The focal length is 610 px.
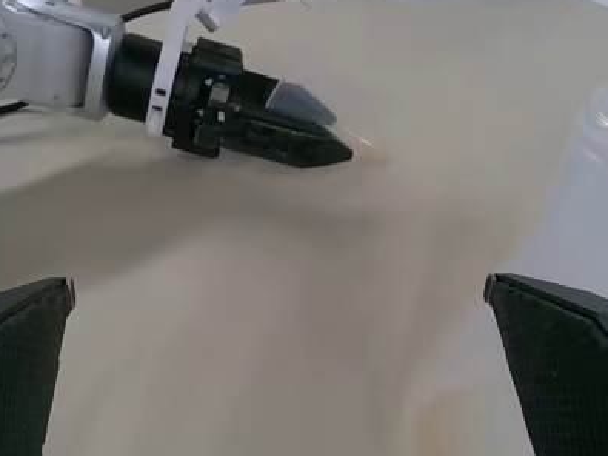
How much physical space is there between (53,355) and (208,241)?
0.735 ft

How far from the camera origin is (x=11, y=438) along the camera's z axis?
7.0 centimetres

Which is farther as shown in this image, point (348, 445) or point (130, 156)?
point (130, 156)

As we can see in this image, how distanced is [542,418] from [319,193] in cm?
27.8

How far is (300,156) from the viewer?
0.359 meters

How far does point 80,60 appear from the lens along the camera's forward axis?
31.9 centimetres

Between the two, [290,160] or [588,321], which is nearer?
[588,321]

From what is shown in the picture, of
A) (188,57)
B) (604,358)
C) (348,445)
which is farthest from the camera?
(188,57)

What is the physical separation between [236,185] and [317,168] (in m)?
0.055

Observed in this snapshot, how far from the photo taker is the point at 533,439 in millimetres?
90

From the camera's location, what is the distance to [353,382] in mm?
234

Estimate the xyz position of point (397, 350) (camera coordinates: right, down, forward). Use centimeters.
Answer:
(3.8, 5.0, 25.1)

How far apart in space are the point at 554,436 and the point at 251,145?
0.284 m

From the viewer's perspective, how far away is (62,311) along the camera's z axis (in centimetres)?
9.5

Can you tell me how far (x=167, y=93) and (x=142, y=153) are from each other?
6.7cm

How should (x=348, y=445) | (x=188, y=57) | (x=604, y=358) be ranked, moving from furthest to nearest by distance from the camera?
(x=188, y=57) > (x=348, y=445) > (x=604, y=358)

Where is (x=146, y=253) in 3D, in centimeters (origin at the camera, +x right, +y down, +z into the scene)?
(-7.8, 1.3, 29.8)

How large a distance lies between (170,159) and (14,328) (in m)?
0.312

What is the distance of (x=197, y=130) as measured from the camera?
33.7 centimetres

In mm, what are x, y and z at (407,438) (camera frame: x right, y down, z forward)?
(36, 74, 214)

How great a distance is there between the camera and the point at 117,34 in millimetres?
325

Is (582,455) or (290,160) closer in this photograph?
(582,455)

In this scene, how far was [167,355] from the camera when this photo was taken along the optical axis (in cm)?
23.9
